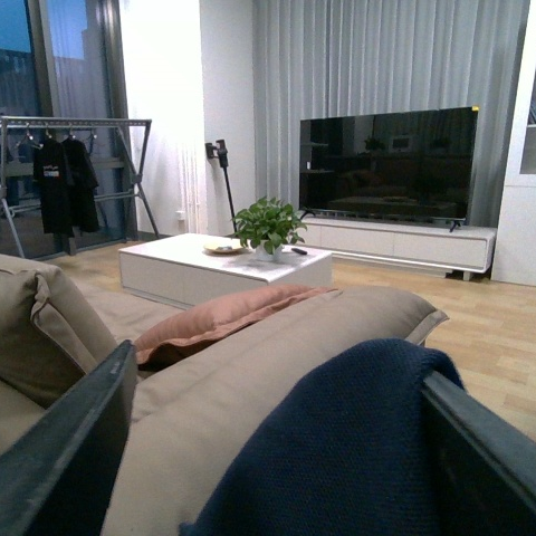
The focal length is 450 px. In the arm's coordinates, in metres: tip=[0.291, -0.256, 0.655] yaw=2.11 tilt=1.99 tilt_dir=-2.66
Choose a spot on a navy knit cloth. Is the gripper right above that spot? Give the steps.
Navy knit cloth: at (348, 447)
Spot straight below the gripper: (264, 420)
Gap right in the image ≈ 0.015 m
Gap up in the image ≈ -0.016 m
Image right, in the arm's axes = (cos(yaw), sin(yaw)) = (cos(2.11), sin(2.11)) = (-0.513, 0.858)
Image up, in the arm's axes = (-sin(yaw), cos(yaw)) = (-0.858, -0.513)
Move = gap right × image right + gap up × image up = 0.015 × (-0.513, 0.858) + (-0.016) × (-0.858, -0.513) = (0.006, 0.021) m
Goal = tip + move = (0.291, -0.256) + (0.006, 0.021) = (0.297, -0.235) m
Distance to move = √(0.006² + 0.021²) = 0.022 m
Lined up (within 0.02 m)? 0.022 ≥ 0.02, so no
